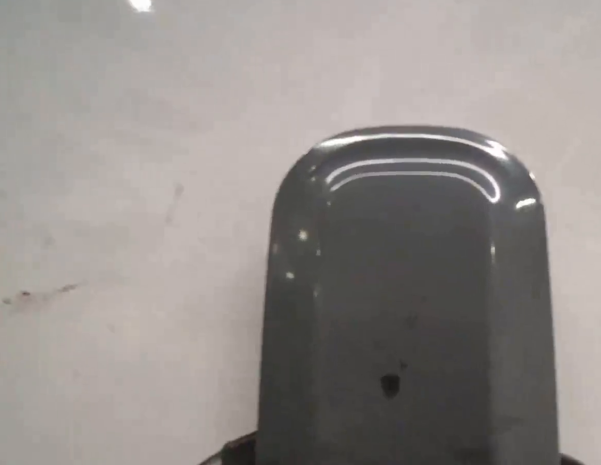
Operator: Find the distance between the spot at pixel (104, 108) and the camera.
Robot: 0.154 metres
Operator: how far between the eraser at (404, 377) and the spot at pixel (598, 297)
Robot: 0.059 metres
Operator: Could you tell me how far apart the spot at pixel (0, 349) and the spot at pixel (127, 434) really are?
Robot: 0.043 metres
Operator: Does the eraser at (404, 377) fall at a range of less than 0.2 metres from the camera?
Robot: Yes
